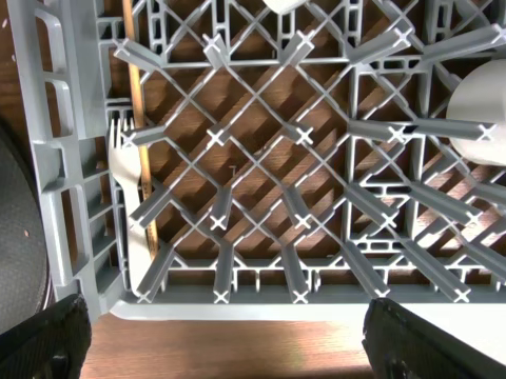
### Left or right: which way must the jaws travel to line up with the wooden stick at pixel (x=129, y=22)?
left

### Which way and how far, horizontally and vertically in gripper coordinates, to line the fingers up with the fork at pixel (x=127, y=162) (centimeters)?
8.4 left, then 2.6 down

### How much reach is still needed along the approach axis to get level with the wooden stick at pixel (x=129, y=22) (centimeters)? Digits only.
21.7

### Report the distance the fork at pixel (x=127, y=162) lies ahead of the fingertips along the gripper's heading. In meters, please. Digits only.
0.192

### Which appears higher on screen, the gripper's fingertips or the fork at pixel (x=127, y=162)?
the fork at pixel (x=127, y=162)

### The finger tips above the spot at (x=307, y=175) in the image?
no

